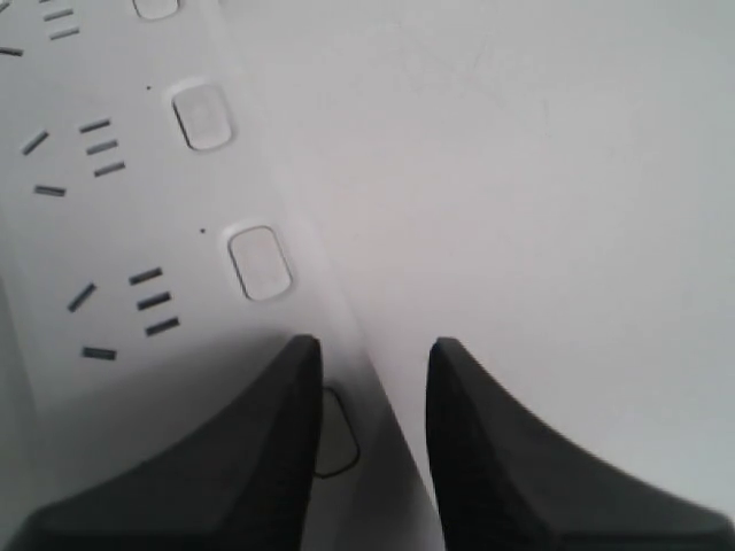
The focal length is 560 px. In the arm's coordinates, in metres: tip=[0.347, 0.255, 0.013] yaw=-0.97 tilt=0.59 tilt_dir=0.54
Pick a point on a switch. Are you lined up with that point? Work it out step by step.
Switch: at (337, 434)
Where the gripper would land: (371, 410)
Gap right in the picture ≈ -0.008 m
Gap up in the picture ≈ -0.006 m
Picture right, in the arm's axes = (cos(yaw), sin(yaw)) = (cos(-0.97), sin(-0.97)) = (0.565, -0.825)
Picture up, in the arm's axes = (-sin(yaw), cos(yaw)) = (0.825, 0.565)
Move = gap right × picture right + gap up × picture up = -0.008 × (0.565, -0.825) + (-0.006) × (0.825, 0.565) = (-0.009, 0.003) m
Goal = tip + move = (0.347, 0.255) + (-0.009, 0.003) = (0.338, 0.258) m
Length of the move = √((-0.009)² + 0.003²) = 0.009 m
Lined up (within 0.02 m)? 0.009 < 0.02, so yes
